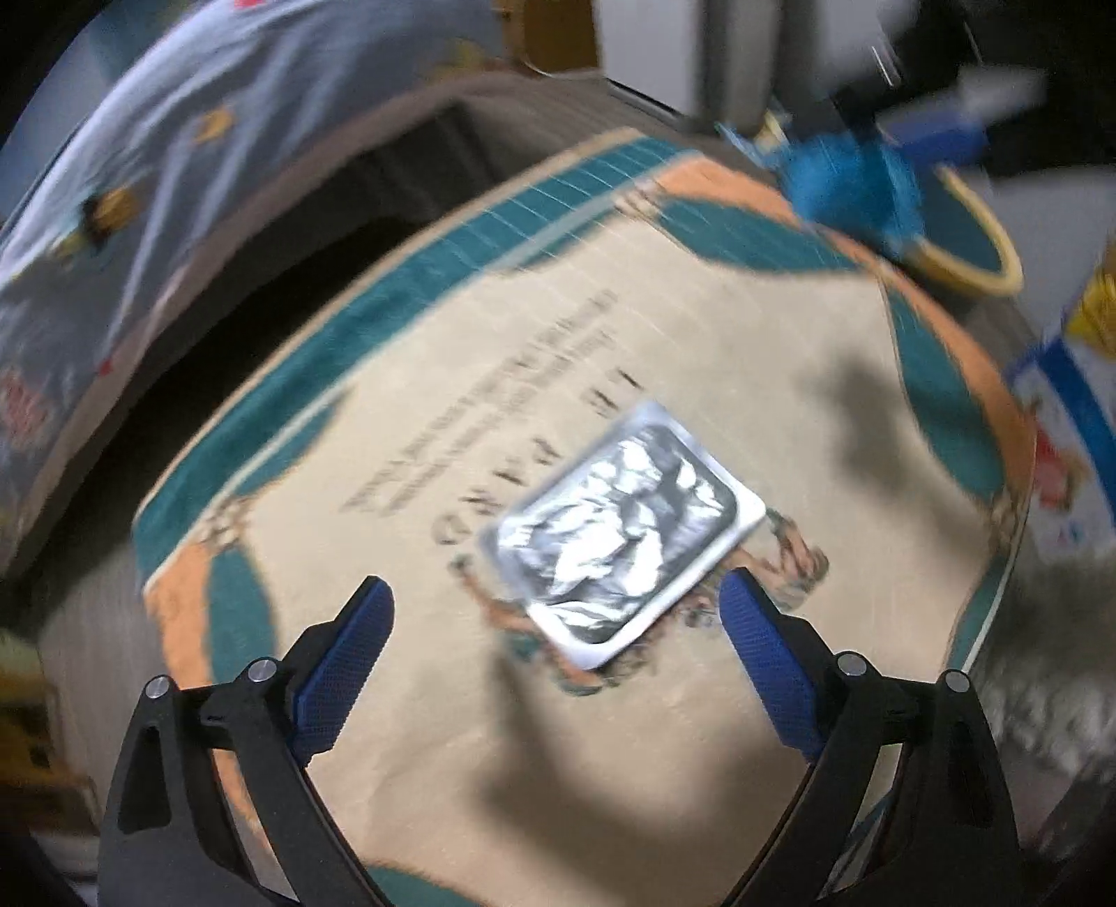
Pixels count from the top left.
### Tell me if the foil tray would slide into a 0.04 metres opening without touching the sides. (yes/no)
No

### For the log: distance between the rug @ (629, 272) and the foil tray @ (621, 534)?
I'd say 0.144 metres.

